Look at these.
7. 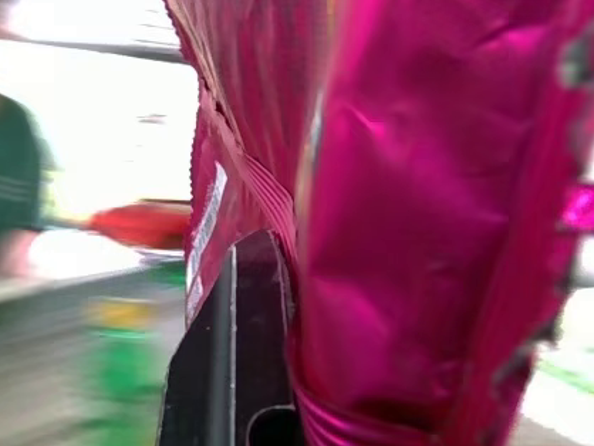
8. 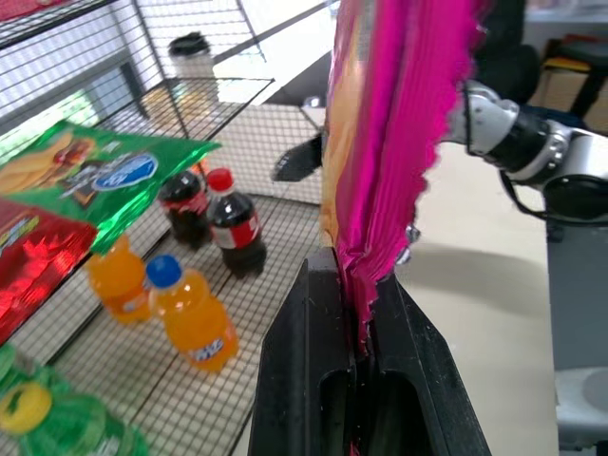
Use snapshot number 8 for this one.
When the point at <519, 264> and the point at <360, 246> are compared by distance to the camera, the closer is the point at <360, 246>.
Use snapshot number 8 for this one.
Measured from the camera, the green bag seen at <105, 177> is 11.8 inches away.
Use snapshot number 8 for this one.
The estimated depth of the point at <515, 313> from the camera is 16.1 inches.
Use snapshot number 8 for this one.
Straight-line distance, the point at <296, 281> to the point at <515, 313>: 16.2 inches.
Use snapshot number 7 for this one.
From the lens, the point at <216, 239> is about 5.2 inches away.
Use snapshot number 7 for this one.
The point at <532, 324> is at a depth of 2.2 inches.
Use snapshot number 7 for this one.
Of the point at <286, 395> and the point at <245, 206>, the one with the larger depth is the point at <245, 206>.
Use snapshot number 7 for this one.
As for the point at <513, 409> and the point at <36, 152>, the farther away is the point at <36, 152>.
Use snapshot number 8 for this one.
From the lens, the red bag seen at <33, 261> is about 8.7 inches away.
